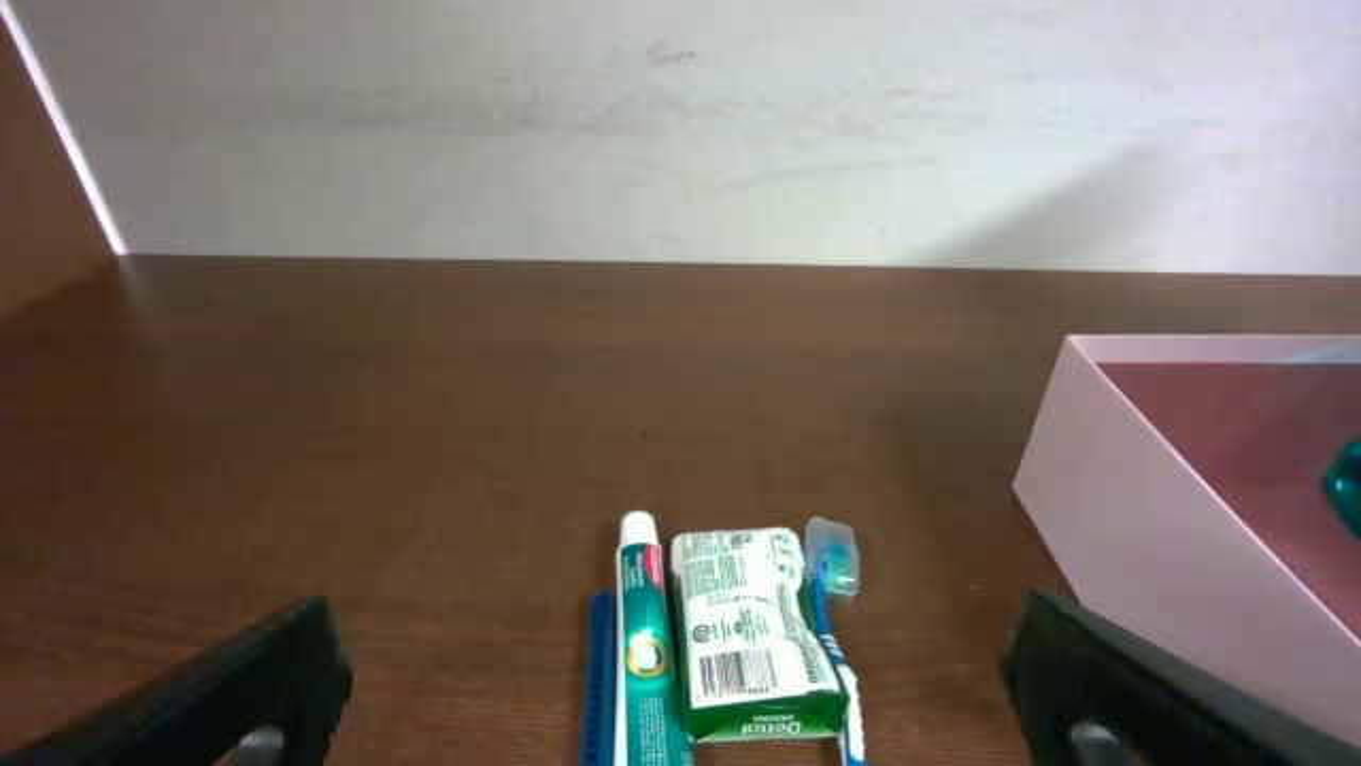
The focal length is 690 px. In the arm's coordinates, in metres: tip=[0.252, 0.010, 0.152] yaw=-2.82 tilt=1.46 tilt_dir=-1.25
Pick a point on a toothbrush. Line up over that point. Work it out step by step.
Toothbrush: pixel (830, 539)
Spot straight below the gripper: below the image
Error right in the image ≈ 0.070 m
Error up in the image ≈ 0.171 m
Image right, in the arm's axes = (cos(yaw), sin(yaw)) = (cos(-2.82), sin(-2.82)) = (-0.949, -0.316)
Image up, in the arm's axes = (-sin(yaw), cos(yaw)) = (0.316, -0.949)
Move = error right * image right + error up * image up = 0.070 * (-0.949, -0.316) + 0.171 * (0.316, -0.949) = (-0.012, -0.184) m
Target = tip + move = (0.252, 0.010) + (-0.012, -0.184) = (0.240, -0.174) m
Length of the move = sqrt((-0.012)^2 + (-0.184)^2) = 0.184 m
Lined up already (within 0.02 m)? 0.184 >= 0.02, so no
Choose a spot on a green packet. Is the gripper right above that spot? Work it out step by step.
Green packet: pixel (762, 692)
Spot straight below the gripper: below the image
Error right in the image ≈ 0.028 m
Error up in the image ≈ 0.080 m
Image right, in the arm's axes = (cos(yaw), sin(yaw)) = (cos(-2.82), sin(-2.82)) = (-0.949, -0.316)
Image up, in the arm's axes = (-sin(yaw), cos(yaw)) = (0.316, -0.949)
Move = error right * image right + error up * image up = 0.028 * (-0.949, -0.316) + 0.080 * (0.316, -0.949) = (-0.001, -0.085) m
Target = tip + move = (0.252, 0.010) + (-0.001, -0.085) = (0.251, -0.075) m
Length of the move = sqrt((-0.001)^2 + (-0.085)^2) = 0.085 m
Lined up (within 0.02 m)? 0.085 >= 0.02, so no
